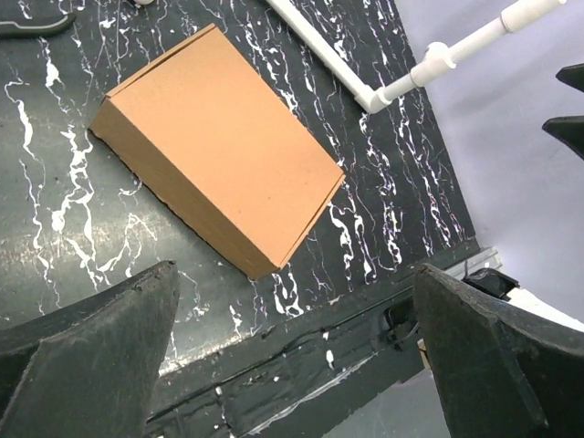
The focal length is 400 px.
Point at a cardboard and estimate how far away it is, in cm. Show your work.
Location: (193, 122)
Endpoints: (143, 68), (308, 231)
Size in pixels = √((308 - 143)² + (231 - 68)²) = 232 px
Real size ≈ 26.2 cm
Depth = focal length × real size / size in pixels = 400 × 26.2 / 232 = 45.2 cm
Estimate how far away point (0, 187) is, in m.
0.371
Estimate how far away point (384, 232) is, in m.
0.677
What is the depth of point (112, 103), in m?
0.389
